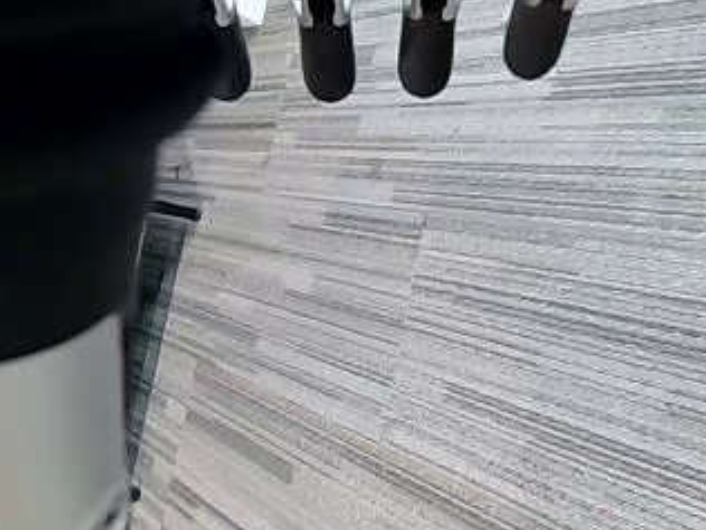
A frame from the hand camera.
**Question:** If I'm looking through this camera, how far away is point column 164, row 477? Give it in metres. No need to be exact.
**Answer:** I'd estimate 1.17 meters.

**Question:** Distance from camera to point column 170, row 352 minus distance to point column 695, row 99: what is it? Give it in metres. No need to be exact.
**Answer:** Looks like 0.55 meters.

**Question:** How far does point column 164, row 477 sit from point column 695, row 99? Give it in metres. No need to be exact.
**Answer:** That's roughly 0.95 meters.

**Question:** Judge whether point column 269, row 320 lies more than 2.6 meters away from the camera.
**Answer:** No.

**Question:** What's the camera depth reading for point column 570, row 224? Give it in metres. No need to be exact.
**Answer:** Approximately 0.74 meters.

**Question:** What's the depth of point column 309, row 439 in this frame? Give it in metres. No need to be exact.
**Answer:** About 0.95 meters.

